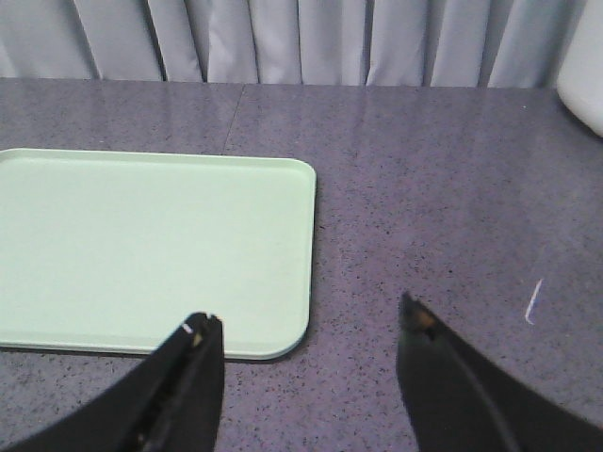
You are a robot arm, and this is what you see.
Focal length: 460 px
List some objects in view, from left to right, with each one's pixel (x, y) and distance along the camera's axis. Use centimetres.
1. light green tray: [110, 251], 42.2 cm
2. gray curtain: [523, 43], 67.5 cm
3. white rounded object: [579, 85], 58.4 cm

